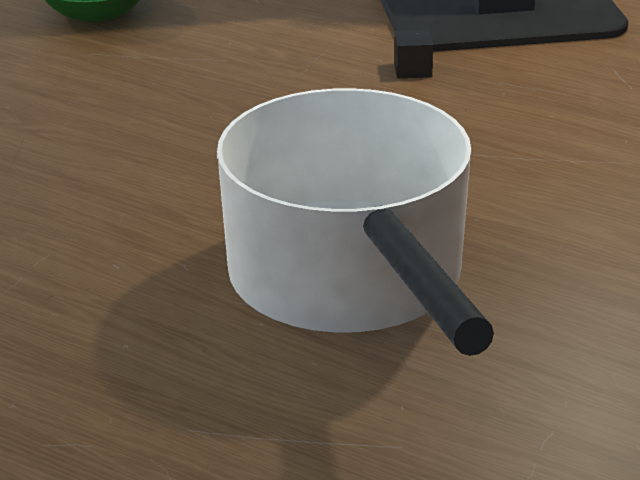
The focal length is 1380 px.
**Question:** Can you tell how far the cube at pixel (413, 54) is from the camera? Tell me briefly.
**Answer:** Roughly 1210 mm from the viewpoint.

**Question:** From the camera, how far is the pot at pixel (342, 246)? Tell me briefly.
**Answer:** Its depth is about 867 mm.

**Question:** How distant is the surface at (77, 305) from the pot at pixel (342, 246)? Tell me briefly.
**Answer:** 196 mm

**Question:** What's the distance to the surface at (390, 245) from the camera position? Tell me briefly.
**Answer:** Its depth is about 811 mm.

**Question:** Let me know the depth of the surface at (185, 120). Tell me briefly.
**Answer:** It's 1160 mm away.

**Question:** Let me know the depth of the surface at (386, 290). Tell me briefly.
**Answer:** Depth: 892 mm.

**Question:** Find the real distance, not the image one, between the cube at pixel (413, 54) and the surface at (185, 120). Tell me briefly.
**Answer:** Straight line: 211 mm.

